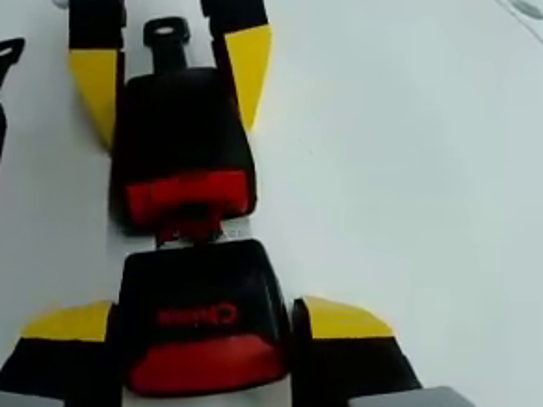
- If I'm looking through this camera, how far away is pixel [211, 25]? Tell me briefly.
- Along the camera's viewing axis, pixel [211, 25] is 0.152 meters out.
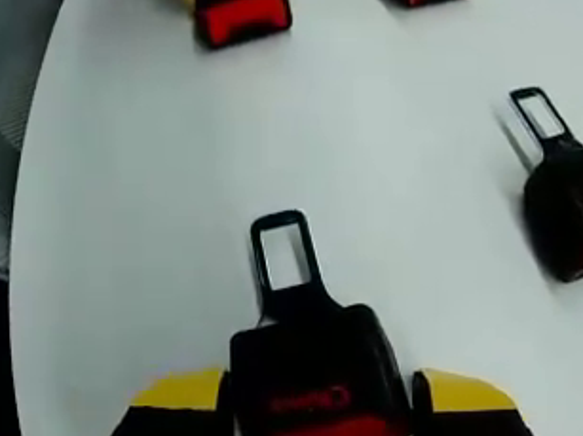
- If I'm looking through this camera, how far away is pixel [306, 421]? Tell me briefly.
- Along the camera's viewing axis, pixel [306, 421] is 0.100 meters out.
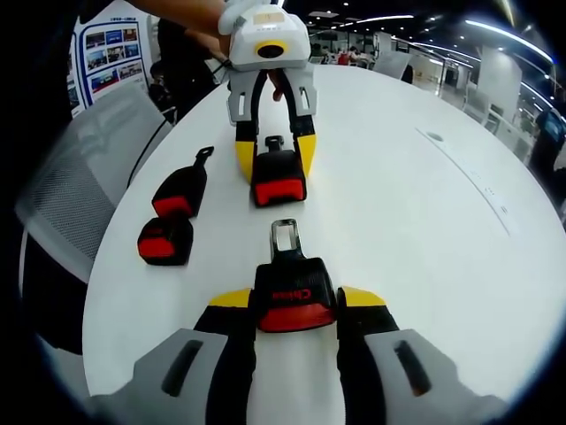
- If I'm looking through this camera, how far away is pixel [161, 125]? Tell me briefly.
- Along the camera's viewing axis, pixel [161, 125] is 0.371 meters out.
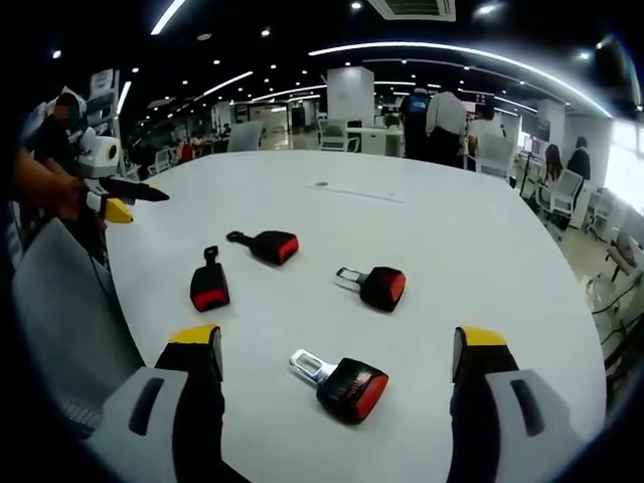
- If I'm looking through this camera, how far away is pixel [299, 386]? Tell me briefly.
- Along the camera's viewing axis, pixel [299, 386] is 0.164 meters out.
